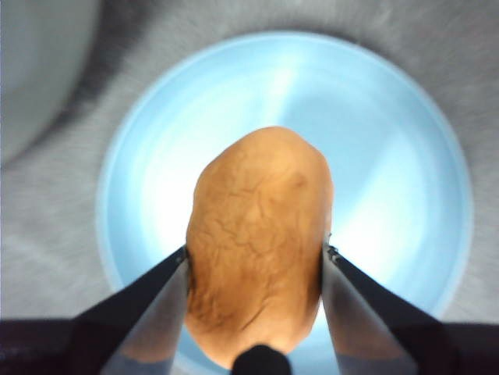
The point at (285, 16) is zero centimetres above the table.
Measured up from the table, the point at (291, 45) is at two centimetres.
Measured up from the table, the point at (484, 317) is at zero centimetres.
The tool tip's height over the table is nine centimetres.
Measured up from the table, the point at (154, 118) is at two centimetres.
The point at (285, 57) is two centimetres above the table.
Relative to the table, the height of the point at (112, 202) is two centimetres.
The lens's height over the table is twenty-one centimetres.
